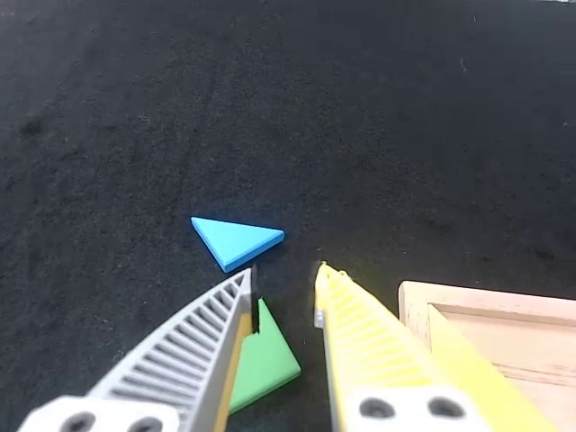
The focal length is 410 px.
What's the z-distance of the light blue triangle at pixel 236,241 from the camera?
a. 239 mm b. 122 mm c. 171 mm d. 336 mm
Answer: c. 171 mm
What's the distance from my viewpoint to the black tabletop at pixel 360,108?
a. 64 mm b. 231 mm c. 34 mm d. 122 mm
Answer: b. 231 mm
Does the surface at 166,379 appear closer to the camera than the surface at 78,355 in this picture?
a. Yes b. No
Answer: a. Yes
